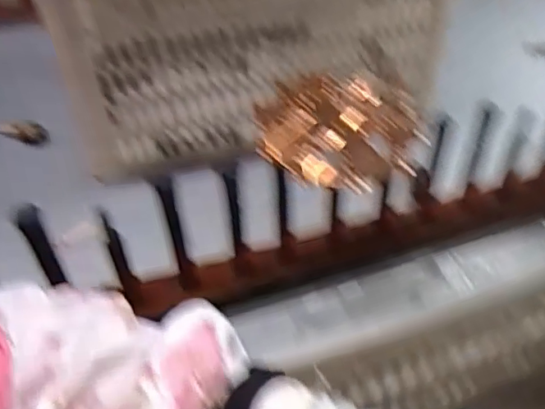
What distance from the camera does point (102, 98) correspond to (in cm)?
58.7

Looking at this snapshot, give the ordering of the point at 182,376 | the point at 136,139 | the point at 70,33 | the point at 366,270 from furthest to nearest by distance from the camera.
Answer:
the point at 136,139, the point at 366,270, the point at 70,33, the point at 182,376

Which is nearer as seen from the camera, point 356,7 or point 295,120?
point 295,120

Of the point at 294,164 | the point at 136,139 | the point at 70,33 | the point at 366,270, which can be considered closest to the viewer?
the point at 294,164

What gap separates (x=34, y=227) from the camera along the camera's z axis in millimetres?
413

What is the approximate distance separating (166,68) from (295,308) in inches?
11.37

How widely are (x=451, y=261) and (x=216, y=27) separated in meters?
0.51

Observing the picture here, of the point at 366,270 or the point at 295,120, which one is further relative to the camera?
the point at 366,270

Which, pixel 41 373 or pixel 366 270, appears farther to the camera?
pixel 366 270

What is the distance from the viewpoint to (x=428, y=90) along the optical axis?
2.319ft

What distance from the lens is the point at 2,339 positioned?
0.30 metres

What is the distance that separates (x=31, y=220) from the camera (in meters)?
0.41

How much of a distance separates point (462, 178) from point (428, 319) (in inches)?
8.57

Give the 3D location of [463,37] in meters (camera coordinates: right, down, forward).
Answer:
(0.431, -0.376, 1.152)

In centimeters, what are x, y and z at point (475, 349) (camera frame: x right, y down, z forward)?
(19.1, 13.6, 50.1)

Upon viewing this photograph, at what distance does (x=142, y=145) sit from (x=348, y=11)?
290mm

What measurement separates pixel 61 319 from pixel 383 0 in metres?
0.46

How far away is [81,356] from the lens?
0.30 metres

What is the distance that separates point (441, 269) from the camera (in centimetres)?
57.6

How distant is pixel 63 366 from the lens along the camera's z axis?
298 mm

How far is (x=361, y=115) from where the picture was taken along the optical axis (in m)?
0.46

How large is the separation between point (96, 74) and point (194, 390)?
37.9 centimetres

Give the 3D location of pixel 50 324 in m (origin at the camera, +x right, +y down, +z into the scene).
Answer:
(-0.124, 0.067, 0.322)
